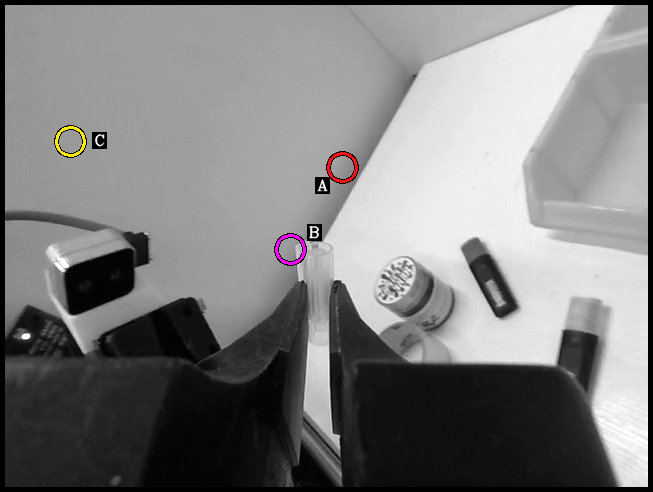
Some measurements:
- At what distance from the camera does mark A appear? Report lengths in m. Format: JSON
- {"value_m": 0.834}
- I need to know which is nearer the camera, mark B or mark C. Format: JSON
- {"value": "mark C"}
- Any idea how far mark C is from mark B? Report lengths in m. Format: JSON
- {"value_m": 0.408}
